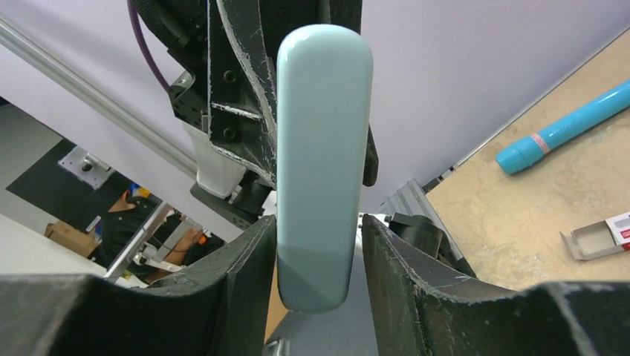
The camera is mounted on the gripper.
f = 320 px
the surface at (5, 235) / the surface at (149, 153) distance: 232.1 centimeters
camera range to the surface at (9, 174): 259.8 centimeters
the surface at (149, 153) z distance from camera: 81.6 centimeters
camera depth of the surface at (33, 30): 56.7 centimeters
range to the surface at (314, 320): 67.8 centimeters
the surface at (244, 323) depth from viewpoint: 8.9 centimeters
